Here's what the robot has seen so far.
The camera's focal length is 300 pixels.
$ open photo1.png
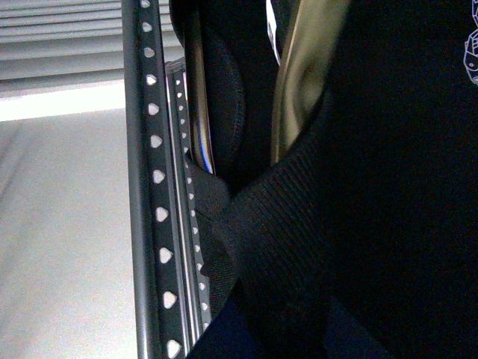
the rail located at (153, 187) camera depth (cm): 42
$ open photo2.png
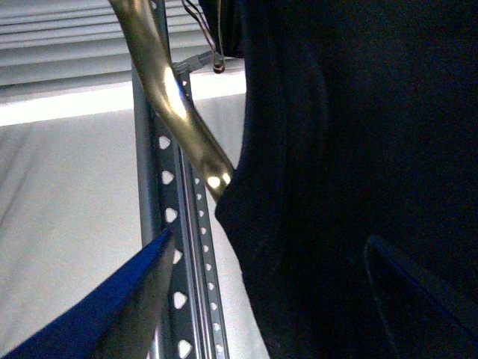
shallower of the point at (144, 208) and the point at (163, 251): point at (163, 251)
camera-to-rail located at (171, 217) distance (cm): 41
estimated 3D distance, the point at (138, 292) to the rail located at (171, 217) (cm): 34
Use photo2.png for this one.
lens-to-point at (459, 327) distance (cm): 7
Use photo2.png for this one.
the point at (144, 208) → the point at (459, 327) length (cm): 37
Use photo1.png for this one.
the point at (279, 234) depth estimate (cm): 7
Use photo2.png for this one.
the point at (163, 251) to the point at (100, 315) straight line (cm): 3
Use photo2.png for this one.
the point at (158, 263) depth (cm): 8
